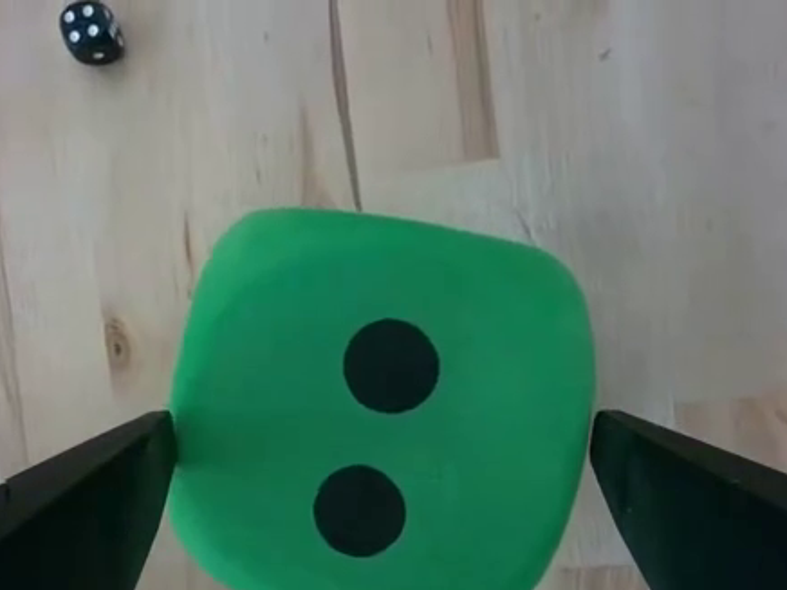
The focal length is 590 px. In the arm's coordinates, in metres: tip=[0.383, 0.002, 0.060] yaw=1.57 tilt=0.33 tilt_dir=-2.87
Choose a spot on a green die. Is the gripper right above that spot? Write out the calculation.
Green die: pixel (383, 388)
Spot straight below the gripper: (387, 431)
Error right in the picture: about -0.001 m
Error up in the picture: about 0.008 m
Picture right, in the arm's axes = (cos(yaw), sin(yaw)) = (cos(1.57), sin(1.57)) = (0.001, 1.000)
Picture up, in the arm's axes = (-sin(yaw), cos(yaw)) = (-1.000, 0.001)
Move = error right * picture right + error up * picture up = -0.001 * (0.001, 1.000) + 0.008 * (-1.000, 0.001) = (-0.008, -0.001) m
New position = tip + move = (0.383, 0.002) + (-0.008, -0.001) = (0.375, 0.001) m
Distance to move = sqrt((-0.008)^2 + (-0.001)^2) = 0.008 m
Lined up (within 0.02 m)? 0.008 < 0.02, so yes
